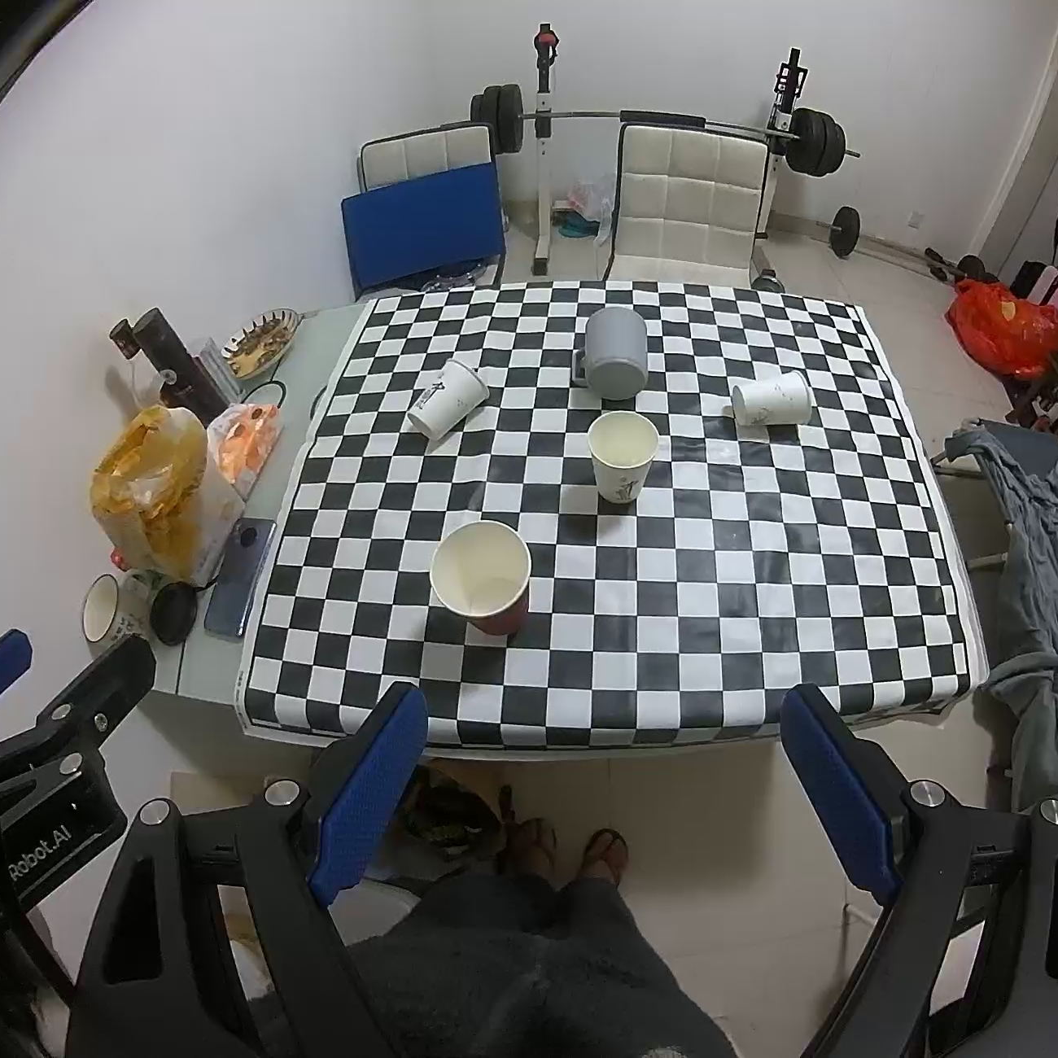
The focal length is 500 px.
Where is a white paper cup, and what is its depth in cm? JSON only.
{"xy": [621, 456], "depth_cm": 49.2}
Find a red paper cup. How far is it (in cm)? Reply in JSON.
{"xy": [481, 576], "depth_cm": 42.2}
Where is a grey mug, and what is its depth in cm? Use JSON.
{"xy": [617, 352], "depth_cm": 56.3}
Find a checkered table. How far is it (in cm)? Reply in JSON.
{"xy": [688, 652], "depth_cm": 48.4}
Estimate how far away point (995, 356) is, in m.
1.677
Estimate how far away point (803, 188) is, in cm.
189.9
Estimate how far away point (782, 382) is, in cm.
56.2
